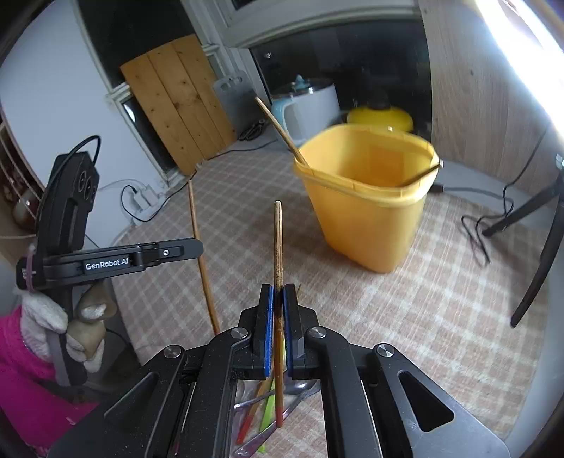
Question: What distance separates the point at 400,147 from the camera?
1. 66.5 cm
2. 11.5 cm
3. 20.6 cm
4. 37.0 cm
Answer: 3

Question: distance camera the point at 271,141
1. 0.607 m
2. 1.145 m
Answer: 1

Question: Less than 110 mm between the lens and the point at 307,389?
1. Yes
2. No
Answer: 2

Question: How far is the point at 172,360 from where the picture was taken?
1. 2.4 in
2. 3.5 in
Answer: 1

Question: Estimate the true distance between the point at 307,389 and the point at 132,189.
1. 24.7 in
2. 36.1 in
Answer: 1

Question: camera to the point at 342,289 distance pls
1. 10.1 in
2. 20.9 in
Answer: 1

